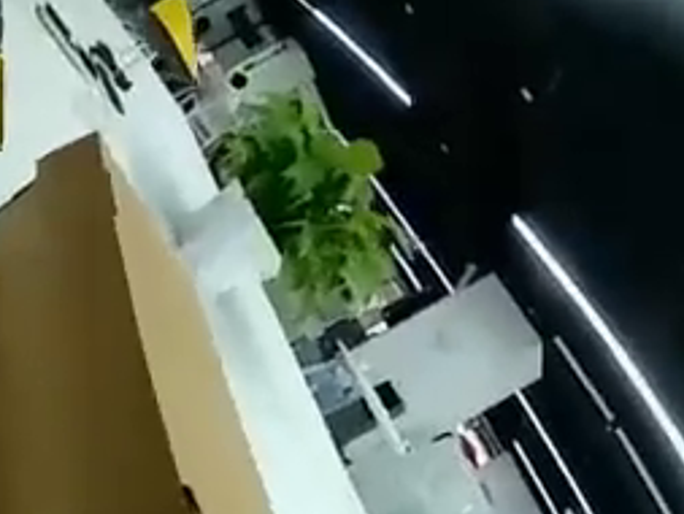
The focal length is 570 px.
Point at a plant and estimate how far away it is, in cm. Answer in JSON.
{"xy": [304, 179], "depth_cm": 78.8}
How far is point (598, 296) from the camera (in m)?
3.620
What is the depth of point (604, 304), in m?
3.602
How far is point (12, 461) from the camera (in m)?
0.202
